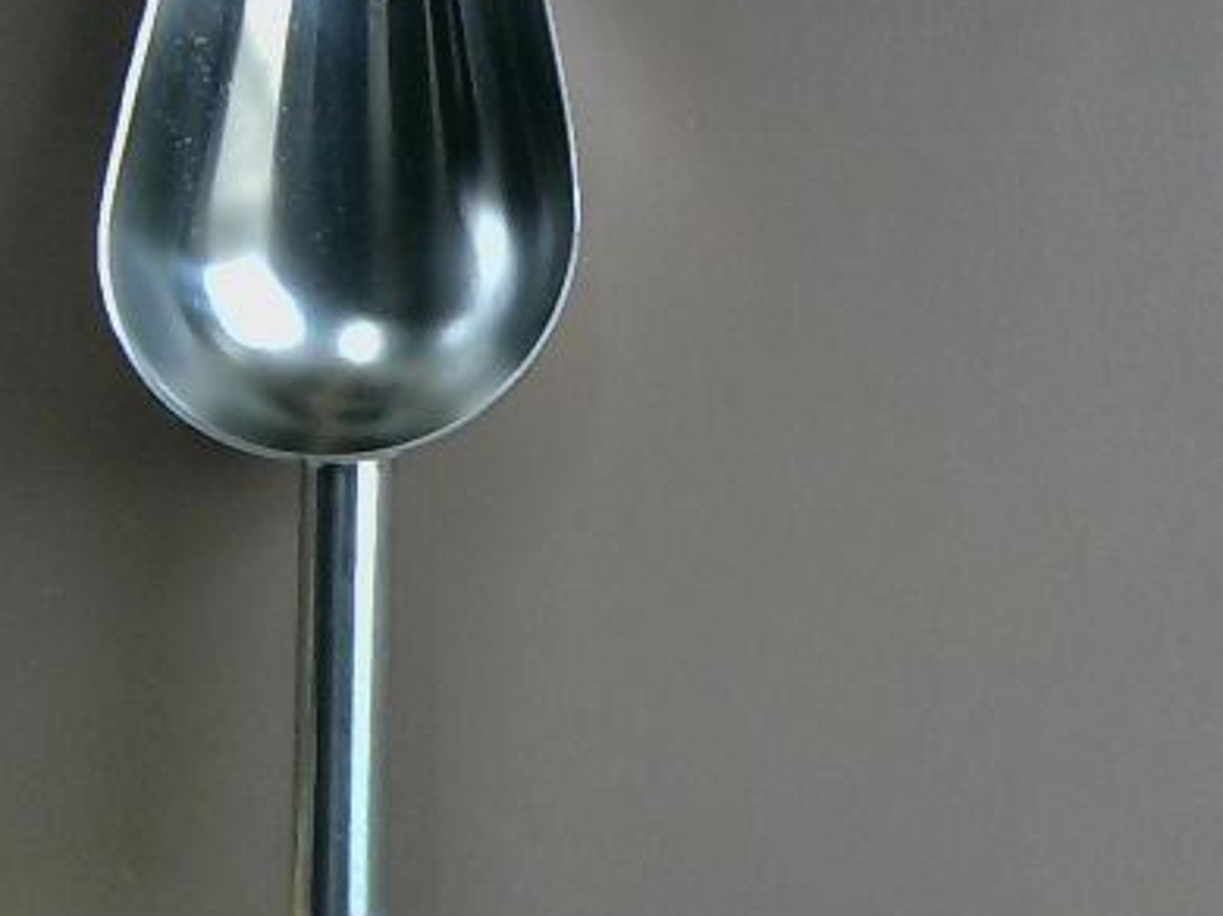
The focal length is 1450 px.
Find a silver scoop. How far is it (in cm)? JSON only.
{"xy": [337, 230], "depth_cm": 30.5}
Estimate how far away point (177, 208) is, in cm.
30.1
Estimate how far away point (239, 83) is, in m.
0.306
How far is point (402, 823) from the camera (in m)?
0.344
